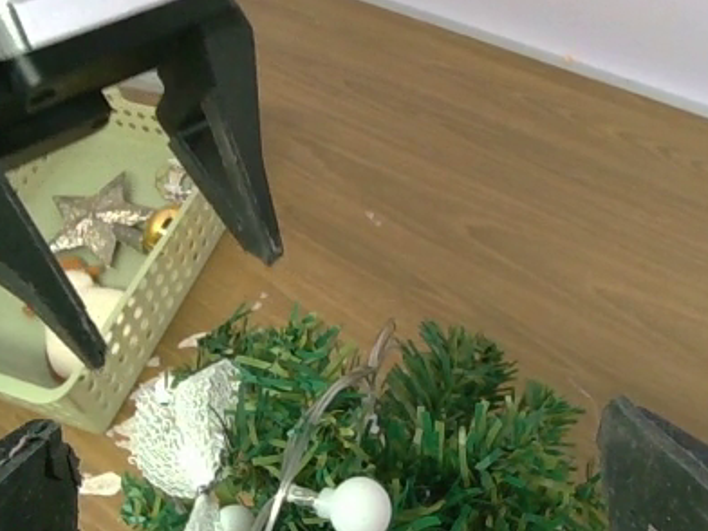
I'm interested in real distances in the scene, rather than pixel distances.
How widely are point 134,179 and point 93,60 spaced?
18.47 inches

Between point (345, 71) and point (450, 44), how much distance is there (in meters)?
0.12

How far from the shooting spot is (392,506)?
19.1 cm

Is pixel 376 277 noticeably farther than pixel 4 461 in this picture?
Yes

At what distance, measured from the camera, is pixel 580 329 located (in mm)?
522

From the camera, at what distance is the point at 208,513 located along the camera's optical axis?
210mm

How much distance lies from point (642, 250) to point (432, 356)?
31.3cm

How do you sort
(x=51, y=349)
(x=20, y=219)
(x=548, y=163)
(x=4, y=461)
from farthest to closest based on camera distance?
(x=548, y=163) > (x=51, y=349) > (x=20, y=219) > (x=4, y=461)

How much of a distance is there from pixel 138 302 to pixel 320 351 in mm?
301

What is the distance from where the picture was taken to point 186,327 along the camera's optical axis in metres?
0.55

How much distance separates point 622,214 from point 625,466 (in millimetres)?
528

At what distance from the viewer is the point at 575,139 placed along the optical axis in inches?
24.97

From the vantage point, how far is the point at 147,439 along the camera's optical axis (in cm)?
25.0

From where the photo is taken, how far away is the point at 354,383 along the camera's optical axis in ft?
0.72

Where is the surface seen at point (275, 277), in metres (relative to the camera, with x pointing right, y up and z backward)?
(-0.063, -0.009, -0.569)

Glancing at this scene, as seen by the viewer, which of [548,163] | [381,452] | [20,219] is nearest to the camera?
[20,219]

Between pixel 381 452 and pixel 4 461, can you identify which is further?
pixel 381 452

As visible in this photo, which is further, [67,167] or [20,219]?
[67,167]

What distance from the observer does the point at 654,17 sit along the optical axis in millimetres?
636

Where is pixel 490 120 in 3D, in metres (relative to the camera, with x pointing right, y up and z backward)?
(0.127, 0.136, -0.656)

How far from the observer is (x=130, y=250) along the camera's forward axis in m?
0.59

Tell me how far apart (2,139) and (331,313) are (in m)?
0.35

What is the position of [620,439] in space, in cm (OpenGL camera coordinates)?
(3.4, -2.2, -9.4)
